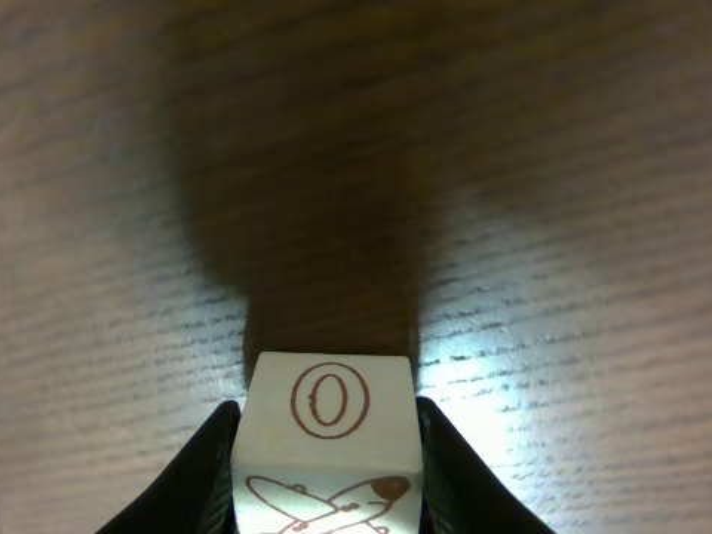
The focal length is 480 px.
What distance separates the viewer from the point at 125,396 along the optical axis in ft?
0.35

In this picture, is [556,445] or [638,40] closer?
[638,40]

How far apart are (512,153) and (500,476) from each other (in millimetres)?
74

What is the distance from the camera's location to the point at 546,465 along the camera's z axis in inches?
4.38

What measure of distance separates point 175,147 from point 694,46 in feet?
0.28

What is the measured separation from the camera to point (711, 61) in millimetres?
77

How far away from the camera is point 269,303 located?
9.6 cm

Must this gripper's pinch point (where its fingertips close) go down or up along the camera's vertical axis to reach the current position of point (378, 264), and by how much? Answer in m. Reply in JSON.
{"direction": "up", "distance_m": 0.035}

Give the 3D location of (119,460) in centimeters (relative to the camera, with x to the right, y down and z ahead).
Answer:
(-5.8, 4.8, 11.4)

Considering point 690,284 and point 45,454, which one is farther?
point 45,454

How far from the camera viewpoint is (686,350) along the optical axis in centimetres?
9.8

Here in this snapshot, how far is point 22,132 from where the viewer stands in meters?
0.08

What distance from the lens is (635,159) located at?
0.08 m

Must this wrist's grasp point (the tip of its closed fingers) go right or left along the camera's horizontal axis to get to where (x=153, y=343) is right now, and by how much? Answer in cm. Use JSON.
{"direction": "left", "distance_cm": 3.6}

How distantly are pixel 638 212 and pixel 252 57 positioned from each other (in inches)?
2.80

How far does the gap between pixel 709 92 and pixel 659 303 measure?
3.7 cm

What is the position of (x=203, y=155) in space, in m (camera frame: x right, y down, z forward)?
(-0.027, -0.020, 0.084)

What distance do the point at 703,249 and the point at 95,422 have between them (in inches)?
5.15

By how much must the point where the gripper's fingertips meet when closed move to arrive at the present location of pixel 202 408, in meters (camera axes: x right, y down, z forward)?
(-0.027, -0.002, 0.012)

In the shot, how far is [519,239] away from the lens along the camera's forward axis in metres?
0.09

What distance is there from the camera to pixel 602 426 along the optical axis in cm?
10.6

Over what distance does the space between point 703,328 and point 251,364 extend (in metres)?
0.09

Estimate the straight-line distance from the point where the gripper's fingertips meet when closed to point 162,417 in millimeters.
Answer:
39

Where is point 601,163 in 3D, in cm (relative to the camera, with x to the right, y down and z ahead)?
(4.1, -1.7, 8.4)

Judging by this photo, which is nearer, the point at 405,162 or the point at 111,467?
the point at 405,162
